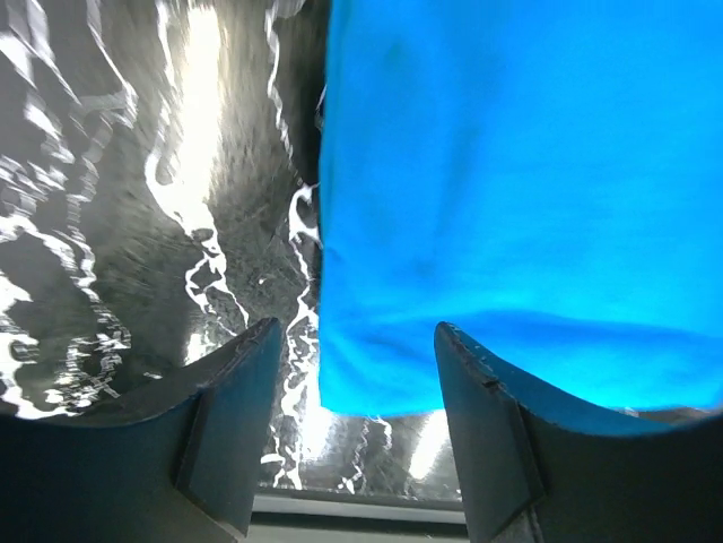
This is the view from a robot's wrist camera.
- camera to the surface at [20, 251] distance pls
A) 9.5cm B) 17.8cm C) 5.0cm
- B)
- camera to the surface at [555, 422] distance pls
A) 6.8cm B) 4.8cm C) 3.4cm D) 2.4cm
- A)
- camera to the surface at [678, 284] distance pls
A) 12.7cm B) 25.0cm C) 17.8cm
- C)
- camera to the surface at [575, 260] distance pls
A) 27.7cm B) 16.1cm C) 9.3cm
- B)
- camera to the surface at [612, 119] distance pls
A) 13.7cm B) 9.2cm C) 4.1cm D) 6.2cm
- A)
- camera to the surface at [519, 182] distance pls
A) 57.9cm B) 14.2cm C) 28.7cm
- B)
- Depth estimate for the surface at [90, 187], please.
A) 16.7cm B) 24.6cm C) 11.3cm
- A)
